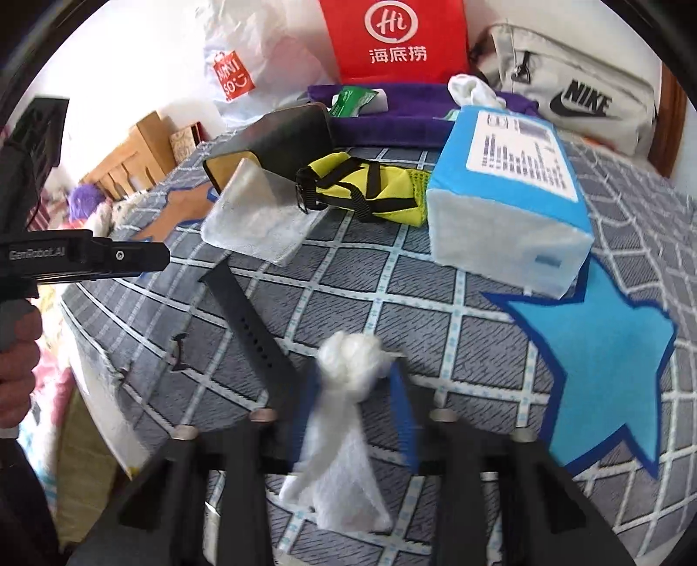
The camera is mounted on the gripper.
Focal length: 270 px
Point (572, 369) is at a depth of 0.100 m.
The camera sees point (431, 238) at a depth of 0.142 m.
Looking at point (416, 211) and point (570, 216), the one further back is point (416, 211).
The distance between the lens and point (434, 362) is 0.122 m.
